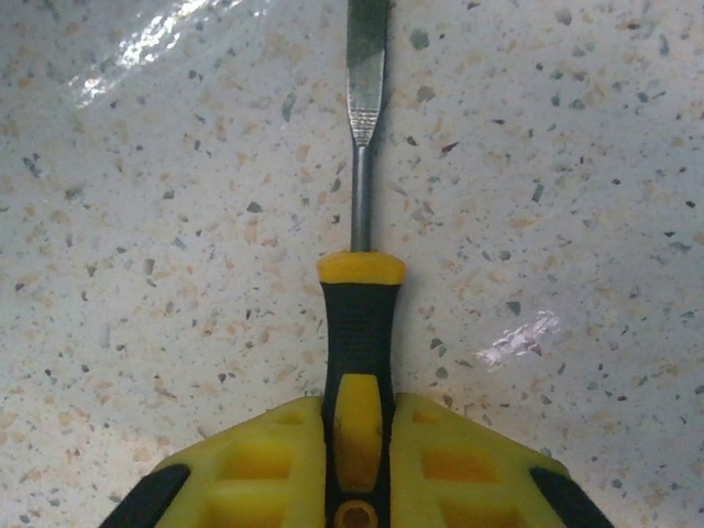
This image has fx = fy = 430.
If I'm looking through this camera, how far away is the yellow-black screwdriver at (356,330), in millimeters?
Close to 80mm.
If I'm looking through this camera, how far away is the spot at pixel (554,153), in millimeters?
Close to 84mm.
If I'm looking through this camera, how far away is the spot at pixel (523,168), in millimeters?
Close to 85mm.
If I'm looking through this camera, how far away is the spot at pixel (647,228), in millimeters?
Close to 86mm.
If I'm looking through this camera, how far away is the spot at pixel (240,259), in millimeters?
Close to 88mm.
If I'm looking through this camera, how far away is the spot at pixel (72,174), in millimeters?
Close to 87mm.
